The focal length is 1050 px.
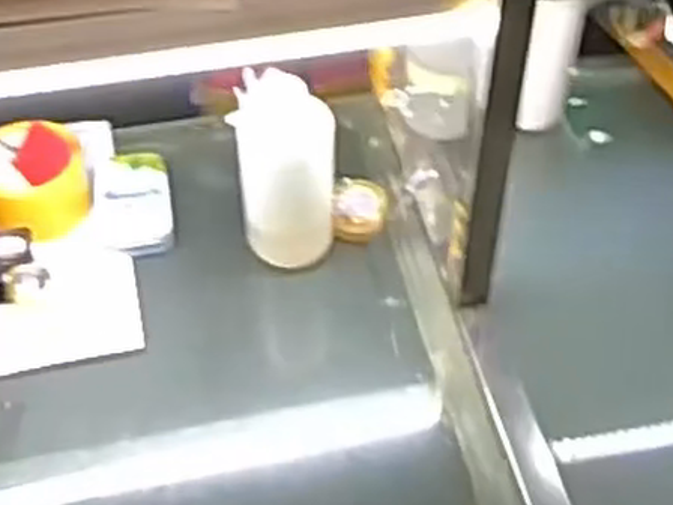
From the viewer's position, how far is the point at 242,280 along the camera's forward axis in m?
0.939

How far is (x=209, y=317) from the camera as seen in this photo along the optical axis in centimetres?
90.7

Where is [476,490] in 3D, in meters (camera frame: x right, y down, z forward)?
(0.105, 0.178, 0.778)

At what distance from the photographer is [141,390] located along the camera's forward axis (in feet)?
2.814

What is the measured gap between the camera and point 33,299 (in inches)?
35.86

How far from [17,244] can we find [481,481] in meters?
0.433

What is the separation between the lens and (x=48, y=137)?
3.201 ft

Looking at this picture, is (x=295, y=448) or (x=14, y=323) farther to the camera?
(x=14, y=323)

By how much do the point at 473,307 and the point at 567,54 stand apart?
0.271 meters

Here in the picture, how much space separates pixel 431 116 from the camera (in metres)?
1.003

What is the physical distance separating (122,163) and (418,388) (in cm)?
35.8

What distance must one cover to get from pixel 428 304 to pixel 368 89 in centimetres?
31.5

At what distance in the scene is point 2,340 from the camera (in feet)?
2.913

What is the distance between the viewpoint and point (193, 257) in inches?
37.26

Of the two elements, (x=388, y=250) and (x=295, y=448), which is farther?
(x=388, y=250)

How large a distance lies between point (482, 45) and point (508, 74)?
1.04 inches

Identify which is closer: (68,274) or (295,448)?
(295,448)

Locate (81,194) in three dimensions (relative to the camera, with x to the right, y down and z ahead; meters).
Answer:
(-0.230, -0.051, 0.955)

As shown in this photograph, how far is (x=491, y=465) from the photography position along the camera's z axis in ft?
2.601

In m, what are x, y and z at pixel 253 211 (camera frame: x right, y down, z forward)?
(-0.070, -0.034, 0.883)

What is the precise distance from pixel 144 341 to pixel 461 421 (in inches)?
10.79
